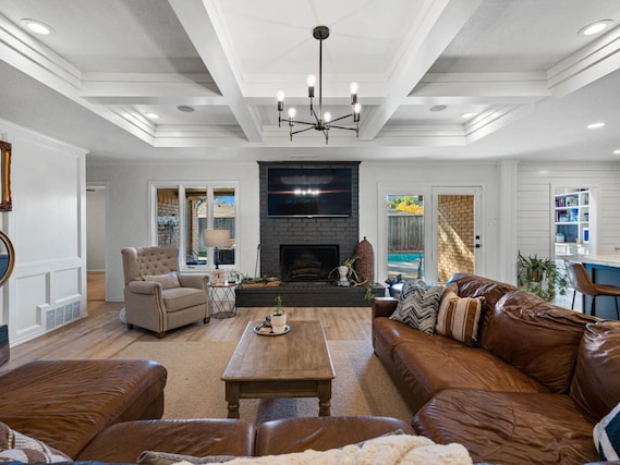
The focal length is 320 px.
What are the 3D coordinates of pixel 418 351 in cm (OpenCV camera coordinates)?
(71, 78, 213)

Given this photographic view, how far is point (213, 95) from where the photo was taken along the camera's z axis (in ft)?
9.45

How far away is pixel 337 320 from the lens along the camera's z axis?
4274 millimetres

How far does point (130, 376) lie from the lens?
1.67 m

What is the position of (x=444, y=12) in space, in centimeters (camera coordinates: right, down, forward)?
(74, -122, 180)

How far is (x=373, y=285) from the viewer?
5138 millimetres

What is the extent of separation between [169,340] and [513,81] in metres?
4.26

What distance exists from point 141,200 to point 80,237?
119 centimetres

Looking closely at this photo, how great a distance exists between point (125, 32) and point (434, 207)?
197 inches

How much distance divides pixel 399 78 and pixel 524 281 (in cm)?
468

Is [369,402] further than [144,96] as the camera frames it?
No

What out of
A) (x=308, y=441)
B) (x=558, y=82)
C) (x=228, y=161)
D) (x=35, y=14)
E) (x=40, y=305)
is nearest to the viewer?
(x=308, y=441)

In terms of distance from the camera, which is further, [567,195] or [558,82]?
[567,195]

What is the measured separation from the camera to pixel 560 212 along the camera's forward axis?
6176mm

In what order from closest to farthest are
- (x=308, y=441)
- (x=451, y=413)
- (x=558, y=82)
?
(x=308, y=441)
(x=451, y=413)
(x=558, y=82)

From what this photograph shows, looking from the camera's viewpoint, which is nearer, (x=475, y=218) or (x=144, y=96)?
(x=144, y=96)

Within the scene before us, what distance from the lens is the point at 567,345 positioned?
5.65ft

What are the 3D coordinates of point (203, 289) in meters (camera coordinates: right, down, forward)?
(-1.39, 0.73, 4.14)

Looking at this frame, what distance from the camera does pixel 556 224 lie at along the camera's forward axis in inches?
239

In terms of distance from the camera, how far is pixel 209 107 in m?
3.43

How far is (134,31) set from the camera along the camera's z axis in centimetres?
221

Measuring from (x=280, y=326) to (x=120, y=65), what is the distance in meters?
2.56

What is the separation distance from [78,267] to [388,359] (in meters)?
4.35
